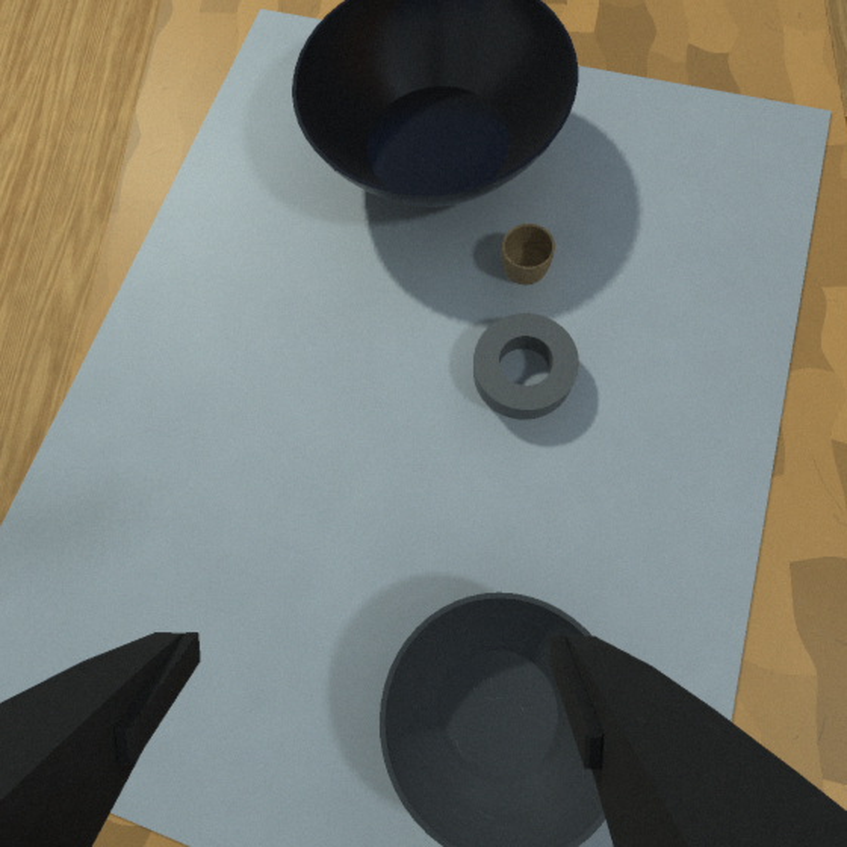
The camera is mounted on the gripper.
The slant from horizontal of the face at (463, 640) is 47 degrees.
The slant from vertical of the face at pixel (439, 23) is 33 degrees.
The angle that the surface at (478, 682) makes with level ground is 0 degrees.
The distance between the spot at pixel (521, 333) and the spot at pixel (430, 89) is 211 millimeters.
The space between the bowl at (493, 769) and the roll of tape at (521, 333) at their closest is 106 millimeters.
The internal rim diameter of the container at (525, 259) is 29 millimeters.
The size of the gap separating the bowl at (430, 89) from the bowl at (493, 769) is 221 millimeters.
